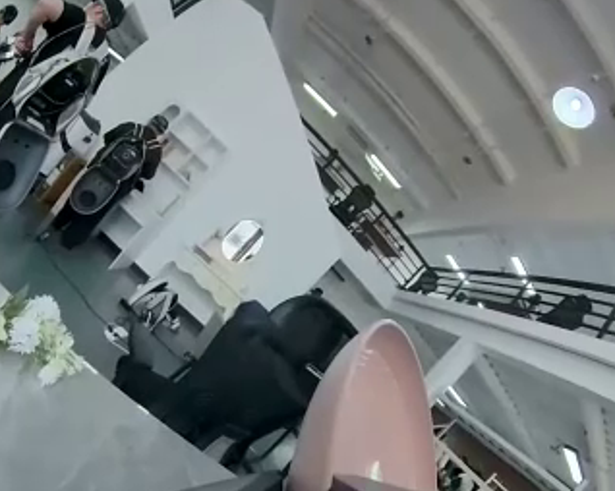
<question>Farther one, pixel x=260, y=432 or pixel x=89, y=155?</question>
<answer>Pixel x=89, y=155 is further away.</answer>
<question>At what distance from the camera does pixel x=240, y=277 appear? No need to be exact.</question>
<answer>The camera is 3.5 meters from pixel x=240, y=277.</answer>
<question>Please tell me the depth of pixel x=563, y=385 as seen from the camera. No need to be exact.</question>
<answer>2.1 meters from the camera.</answer>
